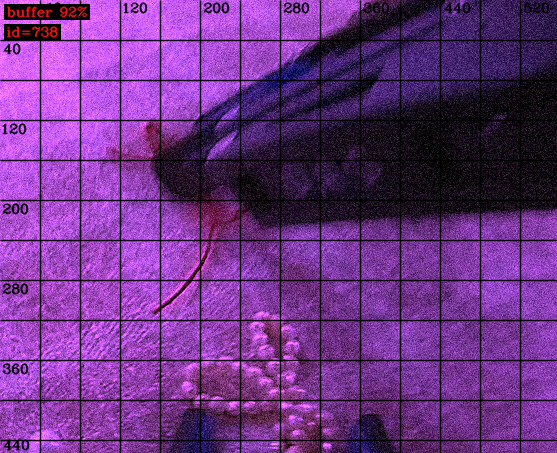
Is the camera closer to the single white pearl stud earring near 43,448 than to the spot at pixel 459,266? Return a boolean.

True

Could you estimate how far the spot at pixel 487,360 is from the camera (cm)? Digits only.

13.6

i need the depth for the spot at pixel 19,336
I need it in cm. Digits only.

12.6

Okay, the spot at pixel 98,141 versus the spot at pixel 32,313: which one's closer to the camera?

spot at pixel 32,313

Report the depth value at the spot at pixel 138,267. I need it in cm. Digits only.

14.3

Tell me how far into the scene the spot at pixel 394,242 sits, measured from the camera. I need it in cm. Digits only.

15.7

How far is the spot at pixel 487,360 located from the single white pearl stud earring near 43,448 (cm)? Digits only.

12.0

